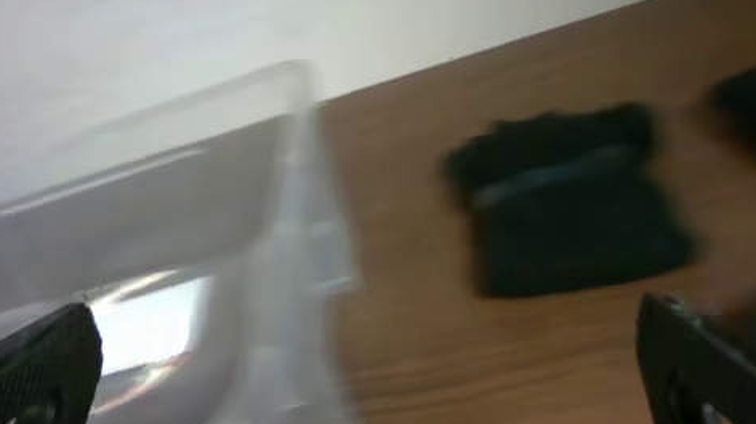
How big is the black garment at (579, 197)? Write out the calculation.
Physical span ~ 10.5 cm
Edges: (475, 228), (649, 177)
Span in the image = sqrt((649 - 475)**2 + (228 - 177)**2) = 181 px
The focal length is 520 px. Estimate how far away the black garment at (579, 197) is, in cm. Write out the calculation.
Distance from the camera = focal length * physical span / span in the image = 520 * 10.5 / 181 = 30.2 cm
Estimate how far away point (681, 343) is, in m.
0.076
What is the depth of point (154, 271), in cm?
43.2
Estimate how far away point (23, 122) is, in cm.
65.0
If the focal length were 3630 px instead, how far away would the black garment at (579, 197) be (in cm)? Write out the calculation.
Distance from the camera = focal length * physical span / span in the image = 3630 * 10.5 / 181 = 210.6 cm
